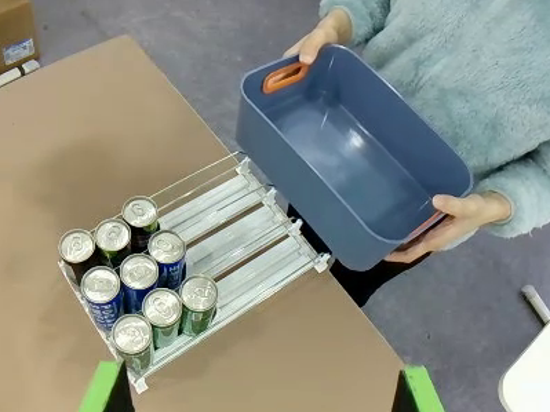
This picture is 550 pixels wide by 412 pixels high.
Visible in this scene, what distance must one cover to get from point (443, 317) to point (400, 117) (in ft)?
4.684

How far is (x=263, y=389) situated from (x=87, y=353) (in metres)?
0.277

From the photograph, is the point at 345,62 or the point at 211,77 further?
the point at 211,77

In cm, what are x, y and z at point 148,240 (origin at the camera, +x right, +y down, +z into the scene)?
(-19.0, 5.1, 72.4)

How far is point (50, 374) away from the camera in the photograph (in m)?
0.664

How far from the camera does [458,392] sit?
5.681 feet

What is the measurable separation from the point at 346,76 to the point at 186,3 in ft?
6.718

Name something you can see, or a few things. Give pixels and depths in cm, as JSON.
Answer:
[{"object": "cans", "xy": [135, 284], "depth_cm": 62.1}, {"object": "dispenser", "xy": [255, 243], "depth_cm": 84.2}]

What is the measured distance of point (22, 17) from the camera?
1803 mm

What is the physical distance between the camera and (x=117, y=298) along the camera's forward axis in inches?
24.14

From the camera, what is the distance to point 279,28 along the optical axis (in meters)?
2.494

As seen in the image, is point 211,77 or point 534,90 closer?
point 534,90

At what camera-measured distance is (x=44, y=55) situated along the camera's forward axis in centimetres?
209.0

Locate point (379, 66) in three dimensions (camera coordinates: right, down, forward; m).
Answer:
(0.167, -0.222, 0.757)

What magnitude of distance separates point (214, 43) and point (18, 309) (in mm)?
1906

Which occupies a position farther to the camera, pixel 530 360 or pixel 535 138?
pixel 530 360

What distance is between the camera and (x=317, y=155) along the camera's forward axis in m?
0.693

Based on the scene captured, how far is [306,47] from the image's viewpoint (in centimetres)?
64.9
